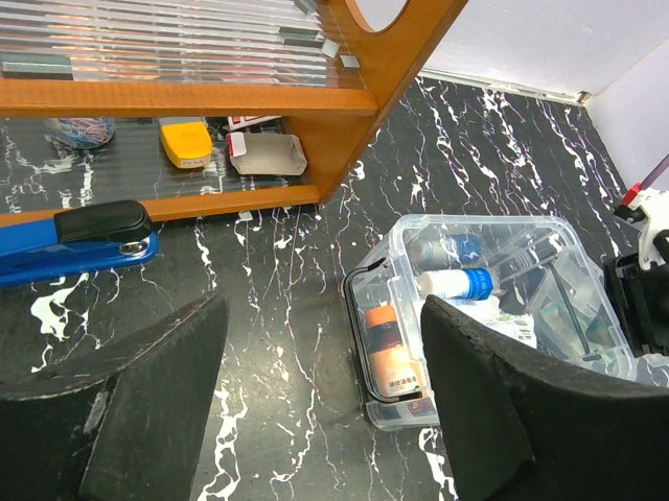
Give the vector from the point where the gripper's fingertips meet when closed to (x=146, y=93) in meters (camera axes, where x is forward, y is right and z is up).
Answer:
(0.101, -0.109, 0.118)

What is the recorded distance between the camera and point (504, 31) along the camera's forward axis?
0.622 m

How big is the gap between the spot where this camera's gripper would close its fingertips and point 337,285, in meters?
0.273

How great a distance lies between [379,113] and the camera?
0.320 meters

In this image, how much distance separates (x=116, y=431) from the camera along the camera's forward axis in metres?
0.074

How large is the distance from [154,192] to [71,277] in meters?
0.105

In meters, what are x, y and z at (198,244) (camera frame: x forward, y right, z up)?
(0.387, -0.122, 0.008)

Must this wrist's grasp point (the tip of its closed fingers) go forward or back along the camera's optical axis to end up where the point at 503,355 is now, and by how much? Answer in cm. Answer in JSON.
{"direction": "back", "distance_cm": 6.2}

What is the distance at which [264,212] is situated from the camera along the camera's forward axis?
42.8cm

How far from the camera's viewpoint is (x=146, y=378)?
8.6 centimetres

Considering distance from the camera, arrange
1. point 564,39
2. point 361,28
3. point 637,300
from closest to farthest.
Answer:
point 361,28, point 637,300, point 564,39

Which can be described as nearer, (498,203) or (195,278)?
(195,278)

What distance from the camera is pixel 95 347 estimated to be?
32.0 cm

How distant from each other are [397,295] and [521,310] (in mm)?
239

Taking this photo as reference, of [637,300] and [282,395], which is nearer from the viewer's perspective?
[282,395]

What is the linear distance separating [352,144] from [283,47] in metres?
0.097

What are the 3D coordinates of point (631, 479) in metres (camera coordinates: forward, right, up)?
(0.051, 0.038, -0.028)

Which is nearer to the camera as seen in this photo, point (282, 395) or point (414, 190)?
point (282, 395)

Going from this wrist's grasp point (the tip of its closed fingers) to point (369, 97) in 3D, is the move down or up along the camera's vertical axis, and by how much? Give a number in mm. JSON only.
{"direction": "up", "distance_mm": 141}

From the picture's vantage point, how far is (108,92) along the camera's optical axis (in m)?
0.239

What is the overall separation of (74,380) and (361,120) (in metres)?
0.314

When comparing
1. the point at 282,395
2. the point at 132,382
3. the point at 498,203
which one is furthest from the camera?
the point at 498,203

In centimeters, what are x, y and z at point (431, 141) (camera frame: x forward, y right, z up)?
(57.2, 14.6, 15.7)

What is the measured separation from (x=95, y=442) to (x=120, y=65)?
0.851 ft

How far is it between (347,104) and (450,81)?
1.381 ft

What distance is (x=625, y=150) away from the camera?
763 millimetres

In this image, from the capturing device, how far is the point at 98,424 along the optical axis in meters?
0.068
